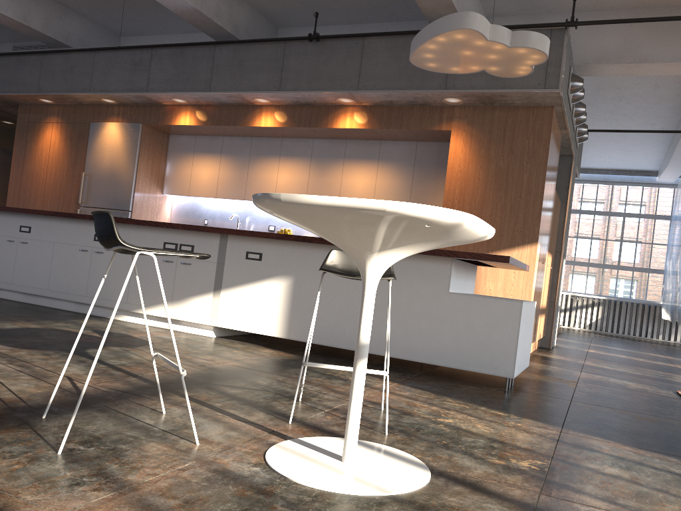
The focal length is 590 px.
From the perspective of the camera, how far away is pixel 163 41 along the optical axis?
353 inches

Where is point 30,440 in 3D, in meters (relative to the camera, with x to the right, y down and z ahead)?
(-1.17, 0.60, 2.06)

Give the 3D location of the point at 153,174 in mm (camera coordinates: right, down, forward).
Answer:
(-3096, -1366, 8584)

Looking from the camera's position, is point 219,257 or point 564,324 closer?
point 219,257

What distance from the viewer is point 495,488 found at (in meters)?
2.14

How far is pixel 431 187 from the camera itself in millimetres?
7235

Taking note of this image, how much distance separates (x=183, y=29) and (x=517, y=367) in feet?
23.6

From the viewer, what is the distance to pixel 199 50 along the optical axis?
7.39 m

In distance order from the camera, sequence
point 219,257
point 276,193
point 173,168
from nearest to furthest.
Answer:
point 276,193
point 219,257
point 173,168

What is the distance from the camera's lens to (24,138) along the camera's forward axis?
30.1 ft

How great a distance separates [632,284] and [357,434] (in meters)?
13.7

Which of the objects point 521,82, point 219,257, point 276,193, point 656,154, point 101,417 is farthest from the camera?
point 656,154

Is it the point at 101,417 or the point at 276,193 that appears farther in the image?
the point at 101,417

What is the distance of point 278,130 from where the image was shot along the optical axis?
7681 millimetres

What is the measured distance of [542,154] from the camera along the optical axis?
622 cm

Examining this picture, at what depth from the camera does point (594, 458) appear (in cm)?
271

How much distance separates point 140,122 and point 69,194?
162cm

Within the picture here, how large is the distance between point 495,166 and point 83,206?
5.97m

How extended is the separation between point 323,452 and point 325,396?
1.04 metres

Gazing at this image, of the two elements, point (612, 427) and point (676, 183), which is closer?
point (612, 427)

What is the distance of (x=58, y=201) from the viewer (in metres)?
8.83

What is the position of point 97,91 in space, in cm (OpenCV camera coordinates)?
(-364, -240, 800)

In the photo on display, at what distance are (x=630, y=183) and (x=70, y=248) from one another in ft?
42.3
